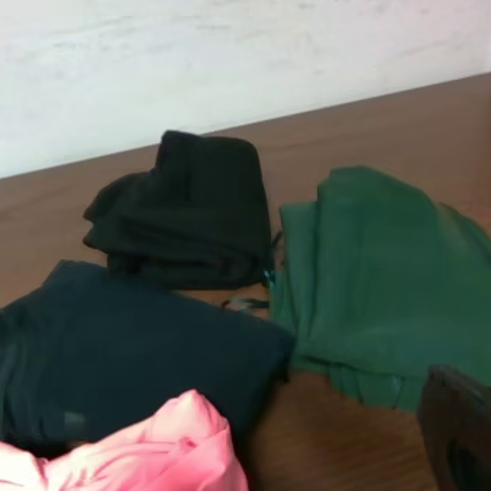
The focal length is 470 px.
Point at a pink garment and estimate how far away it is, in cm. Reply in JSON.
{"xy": [167, 454], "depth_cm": 20.6}
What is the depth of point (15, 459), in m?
0.228
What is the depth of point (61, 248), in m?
0.452
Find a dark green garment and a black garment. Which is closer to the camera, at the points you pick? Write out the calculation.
Dark green garment: pixel (391, 301), depth ≈ 26.2 cm
Black garment: pixel (180, 231), depth ≈ 34.5 cm
Compare the depths: 26.2 < 34.5
Closer to the camera: dark green garment
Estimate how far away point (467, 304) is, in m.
0.259
